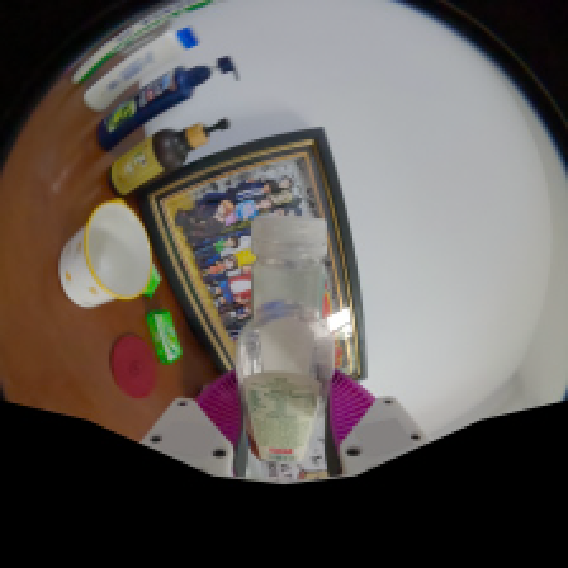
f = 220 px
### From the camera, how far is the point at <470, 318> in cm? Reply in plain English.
Looking through the camera, the point at <470, 318> is about 54.5 cm away.

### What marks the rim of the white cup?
The cup's rim is marked with a yellow band.

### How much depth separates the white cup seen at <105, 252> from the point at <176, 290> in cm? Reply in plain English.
The additional distance from the camera to the point at <176, 290>, beyond the white cup seen at <105, 252>, is 17.8 cm.

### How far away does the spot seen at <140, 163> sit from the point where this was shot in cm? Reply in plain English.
The picture puts the spot seen at <140, 163> at a depth of 21.7 cm.

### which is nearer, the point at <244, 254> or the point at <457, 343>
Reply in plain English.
Of the point at <244, 254> and the point at <457, 343>, the camera is closer to the point at <244, 254>.

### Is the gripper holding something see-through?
Yes, the gripper is holding a see-through container.

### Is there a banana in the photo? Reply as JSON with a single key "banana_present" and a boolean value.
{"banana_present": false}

